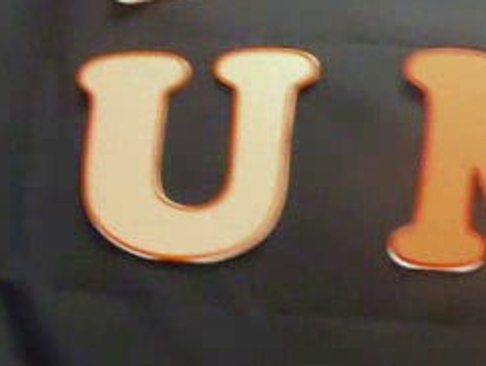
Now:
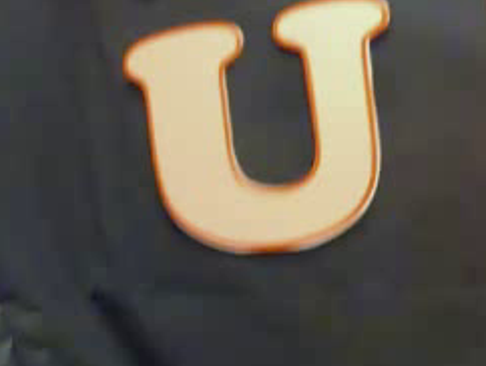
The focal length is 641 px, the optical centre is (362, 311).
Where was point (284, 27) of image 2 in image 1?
[225, 66]
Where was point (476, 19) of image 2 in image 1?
[390, 85]
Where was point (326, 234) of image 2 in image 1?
[224, 253]
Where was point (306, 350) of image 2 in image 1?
[182, 357]
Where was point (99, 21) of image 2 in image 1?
[69, 31]
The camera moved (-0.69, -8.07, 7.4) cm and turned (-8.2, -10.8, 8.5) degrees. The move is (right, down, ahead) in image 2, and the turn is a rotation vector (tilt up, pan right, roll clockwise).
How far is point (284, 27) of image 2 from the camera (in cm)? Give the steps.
In image 1: (225, 66)
Lens distortion: too large to triangulate
Estimated depth ≈ 65.0 cm
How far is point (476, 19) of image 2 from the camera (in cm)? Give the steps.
In image 1: (390, 85)
Lens distortion: too large to triangulate
Estimated depth ≈ 61.2 cm
